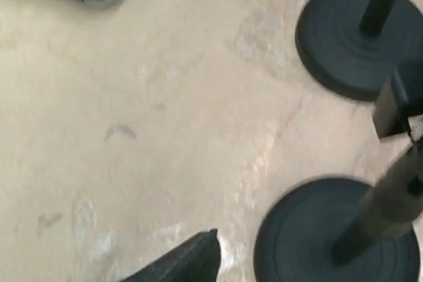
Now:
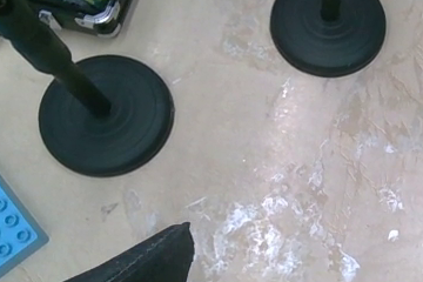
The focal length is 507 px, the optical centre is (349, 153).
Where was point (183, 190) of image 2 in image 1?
[155, 212]
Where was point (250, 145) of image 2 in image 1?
[252, 167]
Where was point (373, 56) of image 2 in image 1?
hidden
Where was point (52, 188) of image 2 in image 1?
out of view
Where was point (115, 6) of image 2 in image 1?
out of view
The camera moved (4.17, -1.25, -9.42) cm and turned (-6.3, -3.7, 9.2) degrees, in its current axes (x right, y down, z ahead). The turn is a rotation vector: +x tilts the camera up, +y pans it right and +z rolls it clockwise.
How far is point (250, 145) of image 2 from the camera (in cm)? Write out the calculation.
Match in image 1: (252, 167)
Lens distortion: small
With the camera's turn undone = (252, 167) rotated by (6.3, 3.7, -9.2) degrees = (284, 124)
Shift in x = 284 - 250 = 34 px
Pixels from centre = 284 - 349 = -65 px
Depth = (focal length · move right - pixels from centre · move ahead) / shift = (507 · 4.17 - (-65) · (-9.42)) / 34 = (2114.19 - 612.3) / 34 = 1501.89 / 34 = 44.2 cm
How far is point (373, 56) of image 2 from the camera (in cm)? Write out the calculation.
Match in image 1: hidden, so can't triangulate
Depth ≈ 47.8 cm
